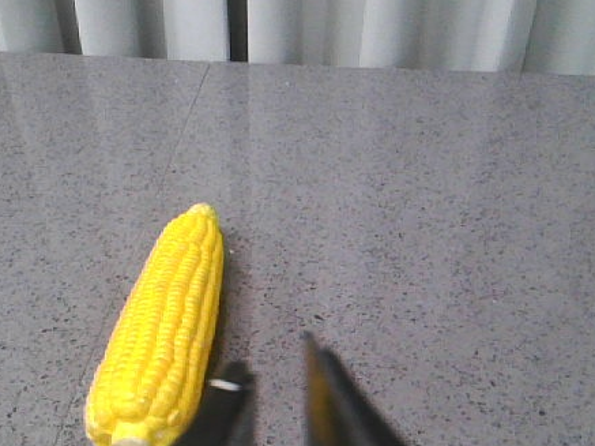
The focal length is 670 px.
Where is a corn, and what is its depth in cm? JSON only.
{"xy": [146, 389], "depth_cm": 29.0}
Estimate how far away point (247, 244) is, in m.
0.45
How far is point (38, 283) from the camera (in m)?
0.41
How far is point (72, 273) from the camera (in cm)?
42.1
